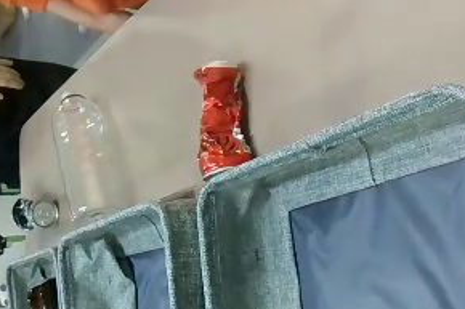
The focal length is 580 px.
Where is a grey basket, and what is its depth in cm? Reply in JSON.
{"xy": [430, 128], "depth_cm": 39.0}
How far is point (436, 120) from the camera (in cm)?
37.2
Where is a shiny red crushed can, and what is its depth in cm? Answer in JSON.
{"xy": [223, 143], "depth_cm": 59.2}
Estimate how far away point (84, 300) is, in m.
0.826
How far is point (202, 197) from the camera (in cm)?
51.8
